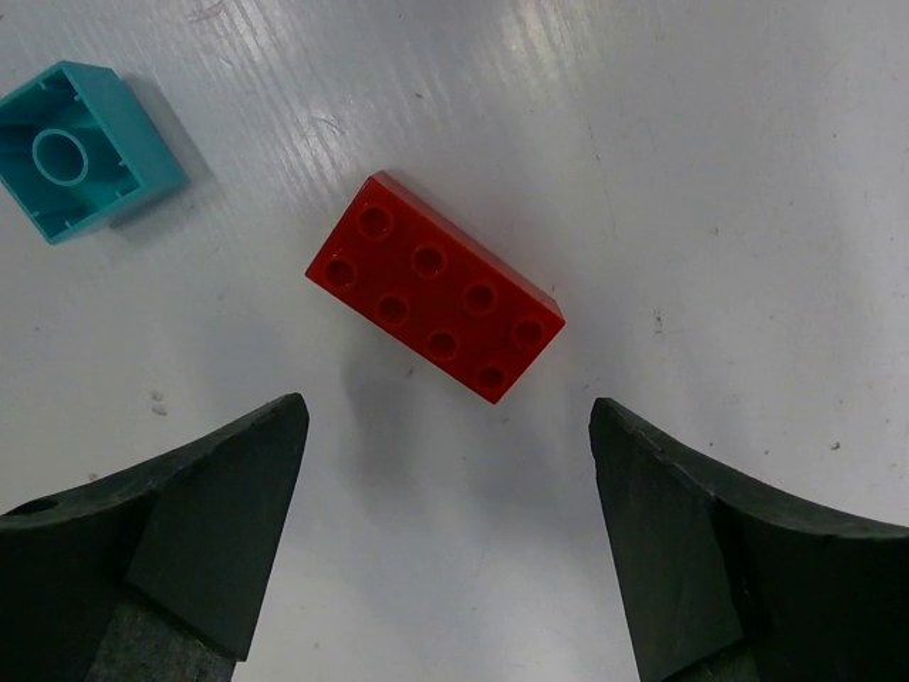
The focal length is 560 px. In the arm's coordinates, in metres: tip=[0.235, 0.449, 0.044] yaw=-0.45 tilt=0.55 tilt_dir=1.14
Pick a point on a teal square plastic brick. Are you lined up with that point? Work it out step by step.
Teal square plastic brick: pixel (90, 148)
Where the gripper would land: (450, 372)
Error right in the image ≈ -0.083 m
Error up in the image ≈ 0.066 m
Image right, in the arm's axes = (cos(yaw), sin(yaw)) = (cos(-0.45), sin(-0.45)) = (0.900, -0.435)
Image up, in the arm's axes = (-sin(yaw), cos(yaw)) = (0.435, 0.900)
Move = error right * image right + error up * image up = -0.083 * (0.900, -0.435) + 0.066 * (0.435, 0.900) = (-0.046, 0.096) m
Goal = tip + move = (0.235, 0.449) + (-0.046, 0.096) = (0.189, 0.545) m
Distance to move = sqrt((-0.046)^2 + 0.096^2) = 0.106 m
Lined up (within 0.02 m)? 0.106 >= 0.02, so no
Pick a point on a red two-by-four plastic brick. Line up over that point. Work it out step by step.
Red two-by-four plastic brick: pixel (435, 306)
Where the gripper would land: (450, 372)
Error right in the image ≈ -0.002 m
Error up in the image ≈ 0.027 m
Image right, in the arm's axes = (cos(yaw), sin(yaw)) = (cos(-0.45), sin(-0.45)) = (0.900, -0.435)
Image up, in the arm's axes = (-sin(yaw), cos(yaw)) = (0.435, 0.900)
Move = error right * image right + error up * image up = -0.002 * (0.900, -0.435) + 0.027 * (0.435, 0.900) = (0.010, 0.025) m
Goal = tip + move = (0.235, 0.449) + (0.010, 0.025) = (0.245, 0.474) m
Distance to move = sqrt(0.010^2 + 0.025^2) = 0.027 m
Lined up to begin with (within 0.02 m)? 0.027 >= 0.02, so no
